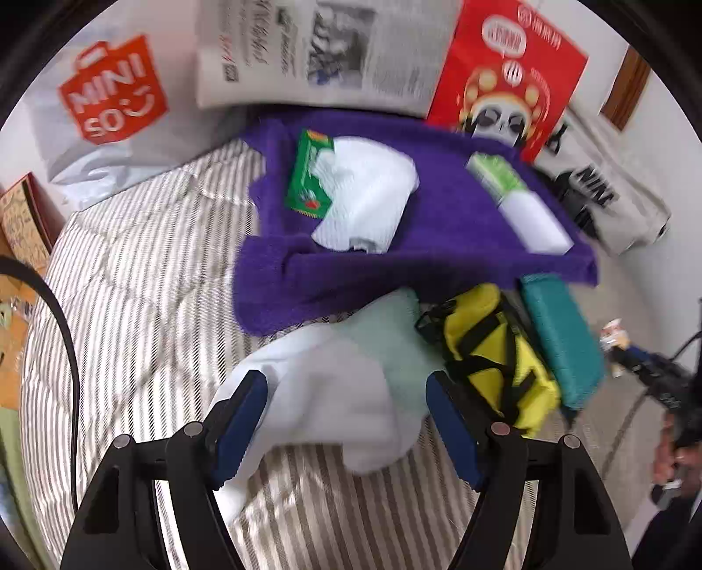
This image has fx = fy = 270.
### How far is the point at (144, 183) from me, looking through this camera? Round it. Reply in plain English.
The point at (144, 183) sits 19 centimetres from the camera.

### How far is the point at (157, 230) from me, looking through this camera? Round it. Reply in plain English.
The point at (157, 230) sits 17 centimetres from the camera.

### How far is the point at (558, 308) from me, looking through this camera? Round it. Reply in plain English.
The point at (558, 308) sits 17 centimetres from the camera.

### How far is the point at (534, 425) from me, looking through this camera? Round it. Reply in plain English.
The point at (534, 425) sits 12 centimetres from the camera.

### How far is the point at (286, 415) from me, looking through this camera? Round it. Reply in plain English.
The point at (286, 415) sits 10 centimetres from the camera.

